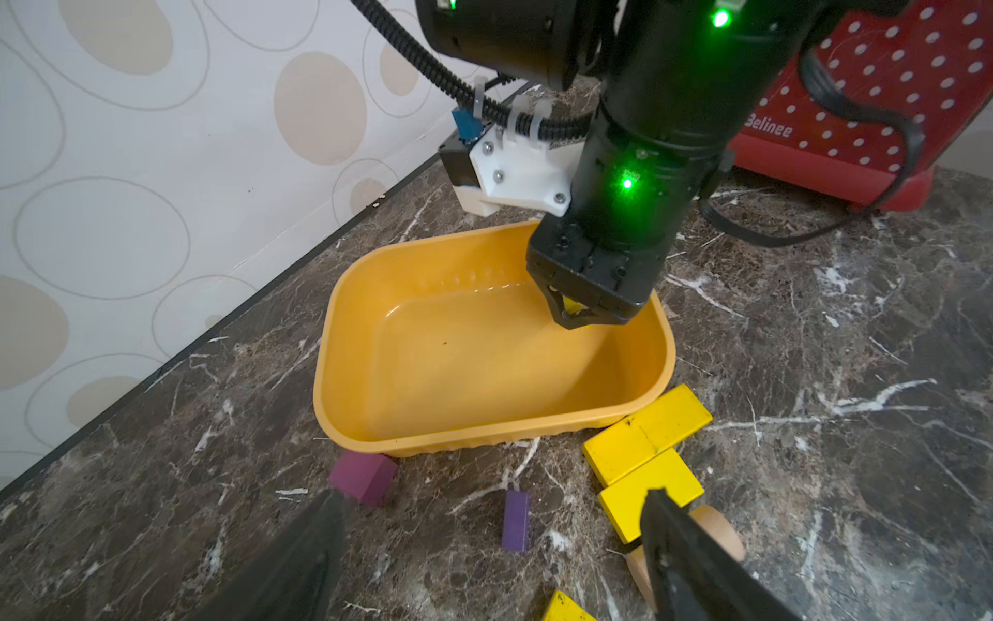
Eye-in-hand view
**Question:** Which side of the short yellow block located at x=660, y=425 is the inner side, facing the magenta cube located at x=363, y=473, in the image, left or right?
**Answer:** left

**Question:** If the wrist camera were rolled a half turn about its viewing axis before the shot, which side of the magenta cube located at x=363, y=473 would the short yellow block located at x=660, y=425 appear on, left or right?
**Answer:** left

